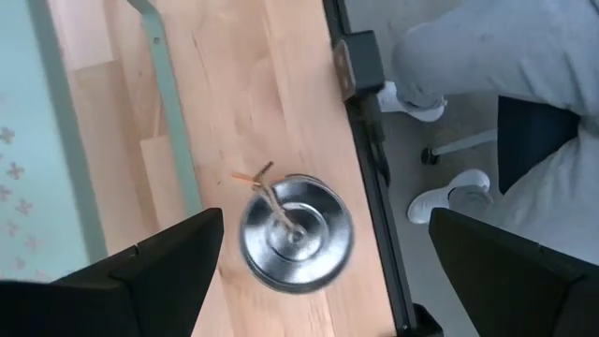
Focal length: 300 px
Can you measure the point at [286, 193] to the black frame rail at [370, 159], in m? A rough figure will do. 0.12
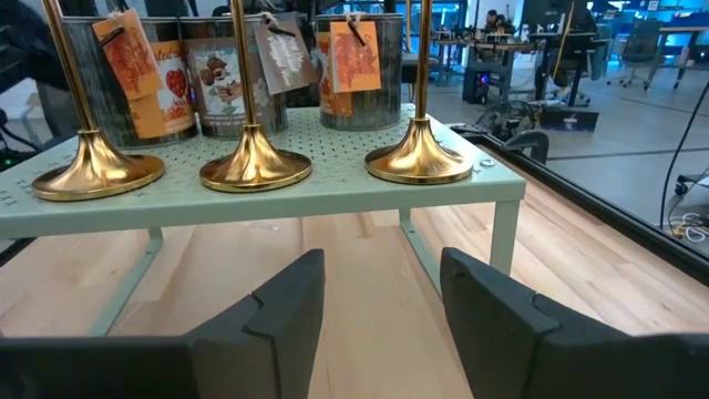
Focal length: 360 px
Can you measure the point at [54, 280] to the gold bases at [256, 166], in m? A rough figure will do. 0.33
